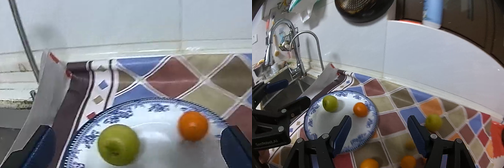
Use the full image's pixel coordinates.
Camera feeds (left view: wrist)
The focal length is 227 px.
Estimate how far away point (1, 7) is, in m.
0.353
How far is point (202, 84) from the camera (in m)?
0.372
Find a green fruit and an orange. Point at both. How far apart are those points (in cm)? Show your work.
Green fruit: pixel (118, 145), depth ≈ 23.6 cm
Orange: pixel (192, 126), depth ≈ 25.8 cm
Gap in the image plane ≈ 8.8 cm
Depth gap = 25.8 − 23.6 = 2.2 cm
Straight-line distance = √(gap in the image plane² + depth gap²) = √(8.8² + 2.2²) = 9.1 cm
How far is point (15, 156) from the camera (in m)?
0.081
